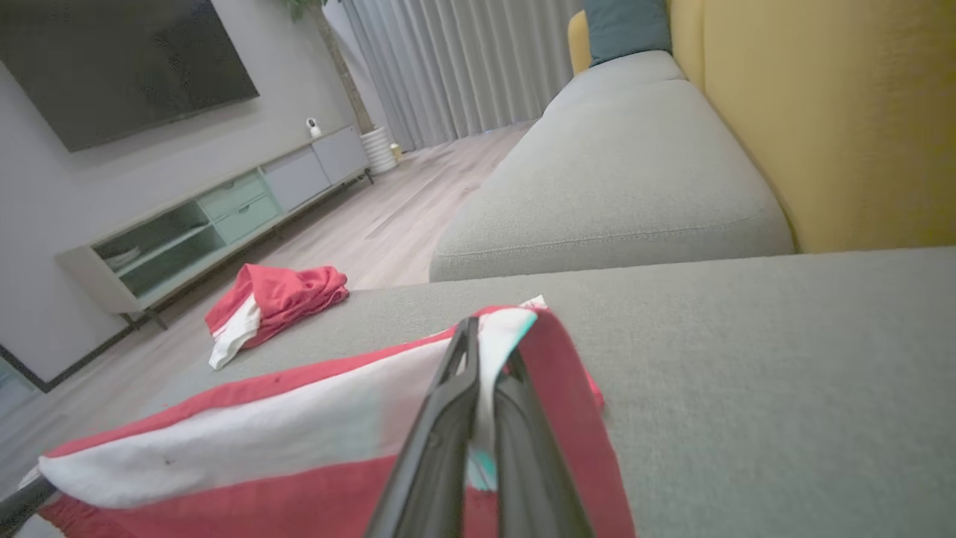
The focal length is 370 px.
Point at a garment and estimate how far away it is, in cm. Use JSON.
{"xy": [277, 296], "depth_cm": 50.9}
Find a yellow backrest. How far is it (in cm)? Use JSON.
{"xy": [824, 73], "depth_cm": 38.0}
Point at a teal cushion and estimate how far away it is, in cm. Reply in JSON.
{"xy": [629, 28], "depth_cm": 209.7}
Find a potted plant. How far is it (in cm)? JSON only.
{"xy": [376, 148], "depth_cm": 330.1}
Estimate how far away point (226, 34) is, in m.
2.335
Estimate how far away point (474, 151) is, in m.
3.033
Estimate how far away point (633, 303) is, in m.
0.321
